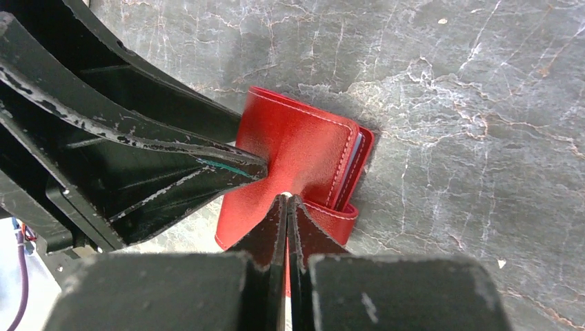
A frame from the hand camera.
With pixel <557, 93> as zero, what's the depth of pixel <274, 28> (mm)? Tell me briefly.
By about 64 millimeters.
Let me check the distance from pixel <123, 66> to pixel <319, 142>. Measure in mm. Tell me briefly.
They're about 98 millimeters apart.
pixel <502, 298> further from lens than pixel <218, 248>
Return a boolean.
False
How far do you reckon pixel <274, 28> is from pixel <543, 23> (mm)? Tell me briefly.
Roughly 127 millimeters in a straight line.
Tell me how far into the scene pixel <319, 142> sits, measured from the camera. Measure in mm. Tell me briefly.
Looks like 149 millimeters.
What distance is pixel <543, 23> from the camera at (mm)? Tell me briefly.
Estimated at 113 millimeters.
